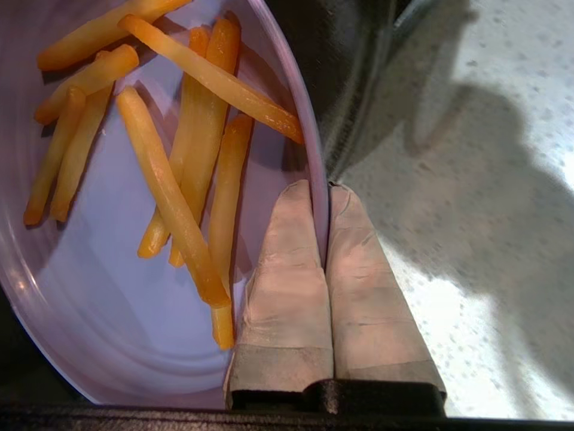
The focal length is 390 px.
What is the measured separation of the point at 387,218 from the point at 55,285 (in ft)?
0.595

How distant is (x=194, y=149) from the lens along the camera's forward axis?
0.514 feet

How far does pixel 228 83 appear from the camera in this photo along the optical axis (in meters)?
0.137

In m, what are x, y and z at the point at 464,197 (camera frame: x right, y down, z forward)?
(0.083, -0.009, 0.183)

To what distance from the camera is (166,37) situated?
146 mm

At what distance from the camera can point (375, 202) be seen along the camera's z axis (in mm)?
205

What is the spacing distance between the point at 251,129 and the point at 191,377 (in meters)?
0.118

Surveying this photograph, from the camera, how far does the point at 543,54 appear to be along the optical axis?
0.153 meters

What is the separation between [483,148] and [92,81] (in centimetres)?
17.8

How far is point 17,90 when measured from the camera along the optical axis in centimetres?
19.0

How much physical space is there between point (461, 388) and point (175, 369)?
0.515 ft

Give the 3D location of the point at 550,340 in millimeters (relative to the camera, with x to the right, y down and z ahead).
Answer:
(127, 61, 187)

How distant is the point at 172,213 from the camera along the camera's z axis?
0.148 m

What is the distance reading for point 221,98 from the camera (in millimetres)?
139

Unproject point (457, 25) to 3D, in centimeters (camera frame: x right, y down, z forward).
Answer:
(7.1, -8.0, 16.3)

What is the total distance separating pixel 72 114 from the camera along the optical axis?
176 millimetres

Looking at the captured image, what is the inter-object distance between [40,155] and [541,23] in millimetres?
240

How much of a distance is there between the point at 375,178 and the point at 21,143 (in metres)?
0.186
